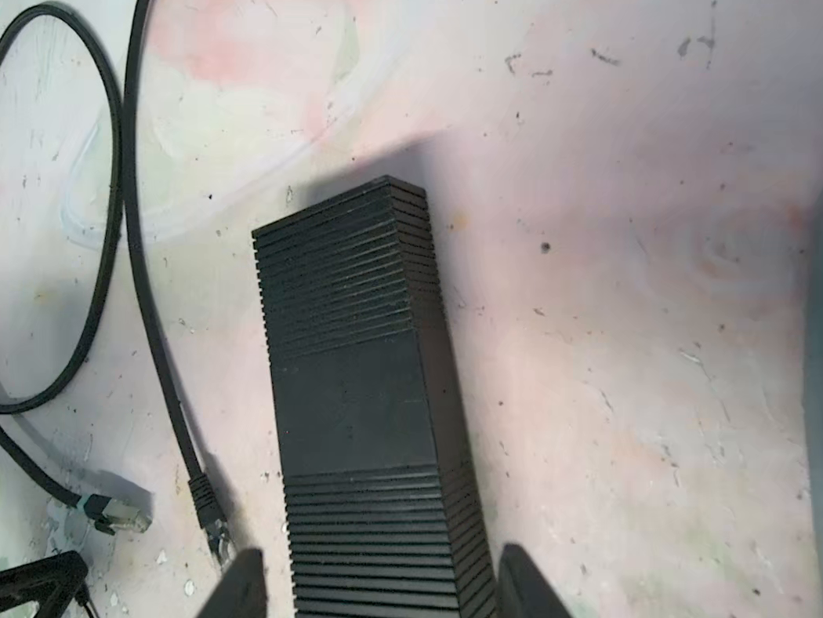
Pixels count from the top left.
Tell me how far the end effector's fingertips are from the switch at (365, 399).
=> 0.084 meters
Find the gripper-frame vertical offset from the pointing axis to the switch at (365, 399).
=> 0.029 meters down
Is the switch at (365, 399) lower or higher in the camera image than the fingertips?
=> higher
